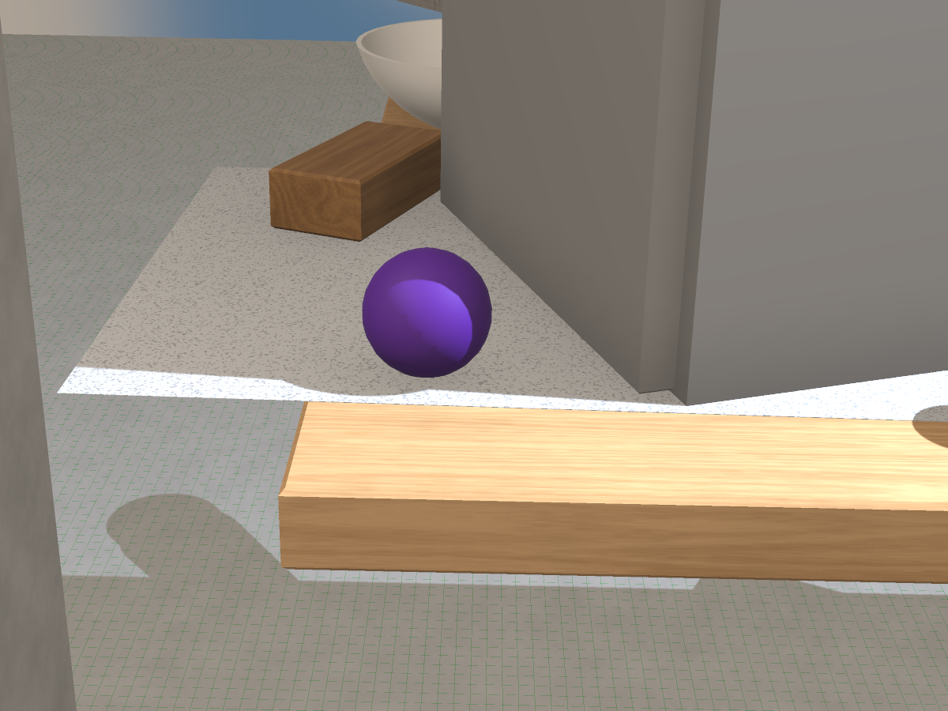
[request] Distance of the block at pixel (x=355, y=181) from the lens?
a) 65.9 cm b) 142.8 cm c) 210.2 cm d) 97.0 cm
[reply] a
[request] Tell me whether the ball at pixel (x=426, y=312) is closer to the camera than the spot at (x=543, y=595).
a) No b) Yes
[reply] b
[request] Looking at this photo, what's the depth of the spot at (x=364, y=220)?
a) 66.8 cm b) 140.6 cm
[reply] a
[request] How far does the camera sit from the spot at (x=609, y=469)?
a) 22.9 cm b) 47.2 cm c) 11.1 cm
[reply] b
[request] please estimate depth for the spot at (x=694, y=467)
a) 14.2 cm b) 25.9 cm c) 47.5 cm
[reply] c
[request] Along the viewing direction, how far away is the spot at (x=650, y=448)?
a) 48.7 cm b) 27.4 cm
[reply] a
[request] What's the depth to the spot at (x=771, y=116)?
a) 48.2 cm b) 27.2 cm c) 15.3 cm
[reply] a
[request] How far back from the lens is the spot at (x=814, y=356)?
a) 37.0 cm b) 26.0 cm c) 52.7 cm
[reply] c
